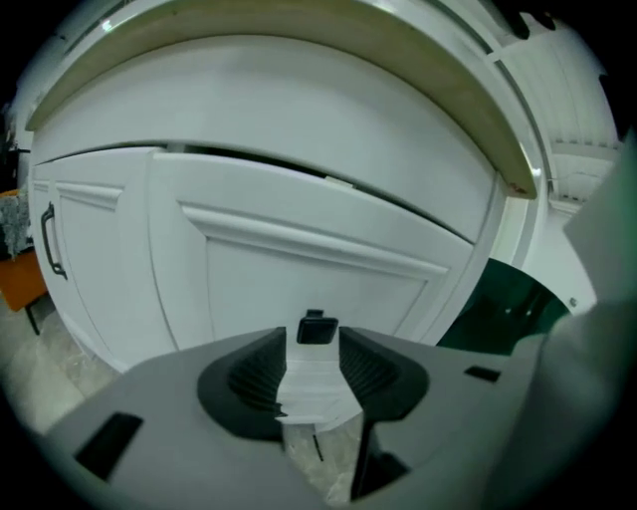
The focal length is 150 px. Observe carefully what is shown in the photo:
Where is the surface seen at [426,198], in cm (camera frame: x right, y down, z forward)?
(8.1, -4.2, 9.3)

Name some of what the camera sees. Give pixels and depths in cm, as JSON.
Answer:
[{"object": "drawer", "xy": [298, 270], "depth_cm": 10.0}]

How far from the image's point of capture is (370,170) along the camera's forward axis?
8.2 centimetres

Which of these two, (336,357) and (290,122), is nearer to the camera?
(290,122)

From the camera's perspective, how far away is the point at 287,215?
8.6 centimetres

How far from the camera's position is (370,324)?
5.16 inches

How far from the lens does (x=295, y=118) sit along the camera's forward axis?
66 millimetres

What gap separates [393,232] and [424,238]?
3.2 centimetres

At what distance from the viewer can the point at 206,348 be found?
6.0cm

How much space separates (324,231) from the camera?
0.304ft

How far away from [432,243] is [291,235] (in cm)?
11.4

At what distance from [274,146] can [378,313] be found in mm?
150

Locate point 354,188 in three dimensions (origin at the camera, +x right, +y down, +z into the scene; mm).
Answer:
(24, -42, 89)

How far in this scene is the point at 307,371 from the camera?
14.7 centimetres

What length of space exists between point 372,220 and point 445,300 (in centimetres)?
14.3

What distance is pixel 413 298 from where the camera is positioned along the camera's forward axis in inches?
5.02
